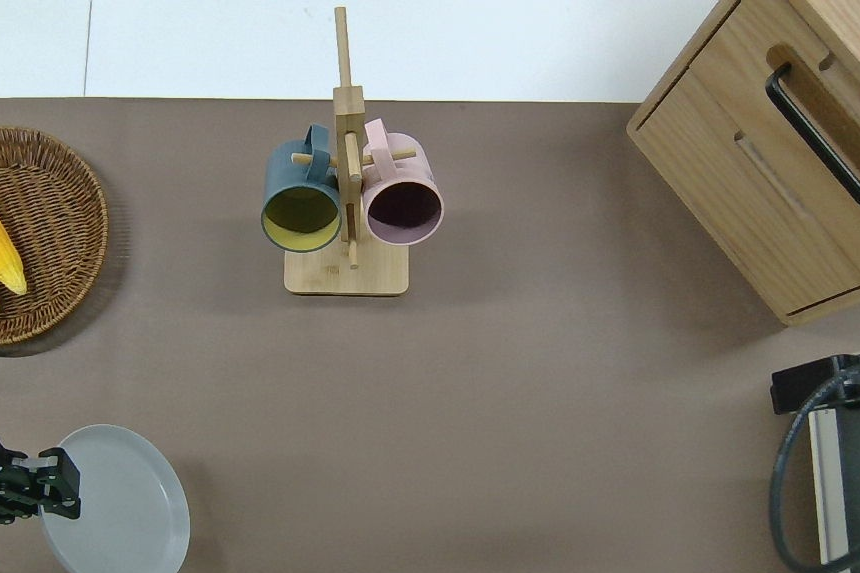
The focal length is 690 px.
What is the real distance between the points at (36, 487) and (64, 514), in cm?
6.5
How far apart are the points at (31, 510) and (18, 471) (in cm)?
7.8
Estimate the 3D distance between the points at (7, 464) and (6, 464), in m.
0.001
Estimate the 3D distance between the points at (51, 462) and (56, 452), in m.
0.010
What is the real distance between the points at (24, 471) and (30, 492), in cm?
3.6
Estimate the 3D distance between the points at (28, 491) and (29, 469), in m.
0.037
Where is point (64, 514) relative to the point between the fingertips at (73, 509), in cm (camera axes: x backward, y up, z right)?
0.8, -0.3, -0.6
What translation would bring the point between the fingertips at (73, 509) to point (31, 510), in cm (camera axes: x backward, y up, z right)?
4.2, 0.8, -2.2
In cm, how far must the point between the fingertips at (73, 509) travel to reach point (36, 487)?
7.0
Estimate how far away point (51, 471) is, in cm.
60.4
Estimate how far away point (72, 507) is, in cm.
68.0
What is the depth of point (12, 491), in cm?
60.8
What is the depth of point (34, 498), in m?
0.628
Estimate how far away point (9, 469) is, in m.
0.591
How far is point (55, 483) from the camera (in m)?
0.622
